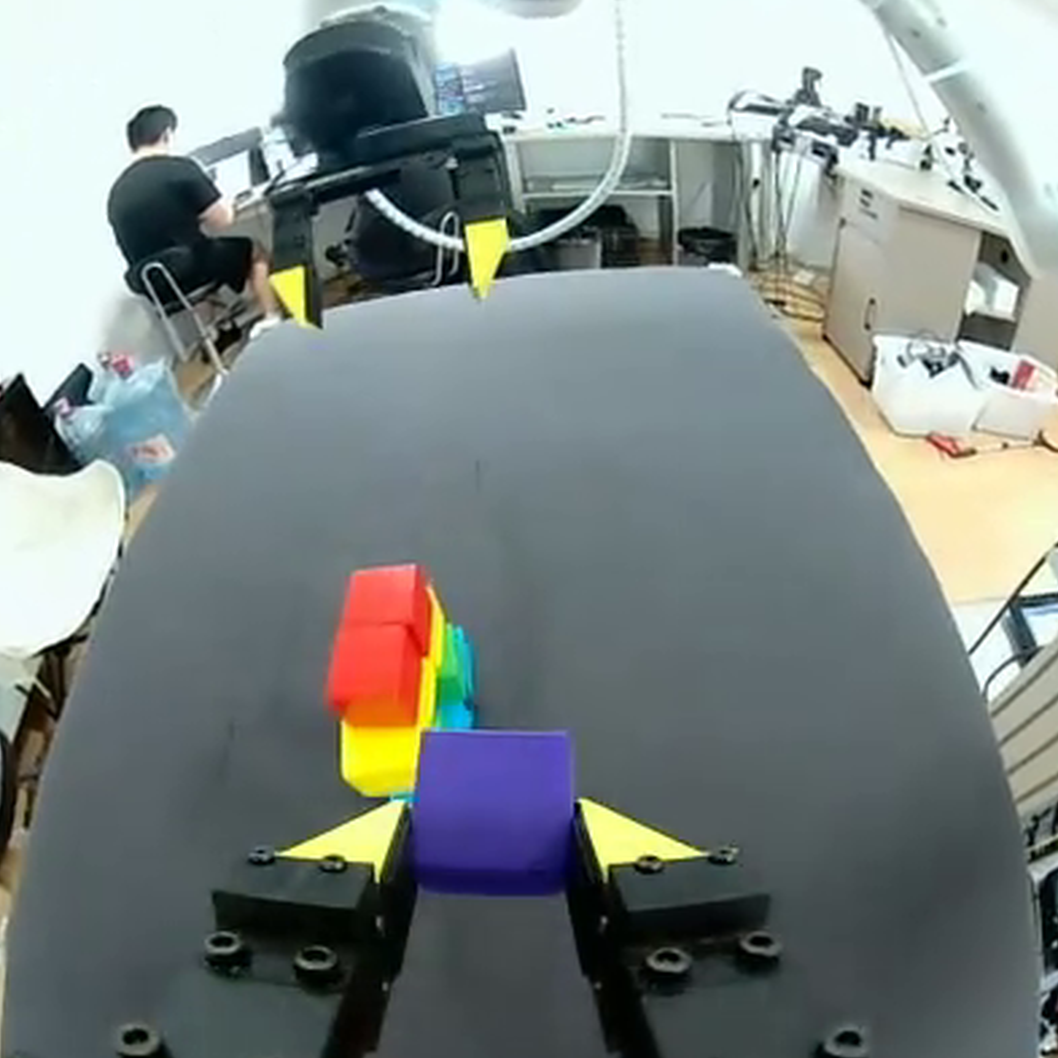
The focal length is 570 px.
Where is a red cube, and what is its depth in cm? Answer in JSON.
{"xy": [375, 660], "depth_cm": 21.5}
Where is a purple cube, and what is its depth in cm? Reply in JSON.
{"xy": [496, 795], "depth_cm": 10.4}
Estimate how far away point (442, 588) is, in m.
0.383
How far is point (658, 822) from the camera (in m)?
0.269
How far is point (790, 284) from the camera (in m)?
2.105
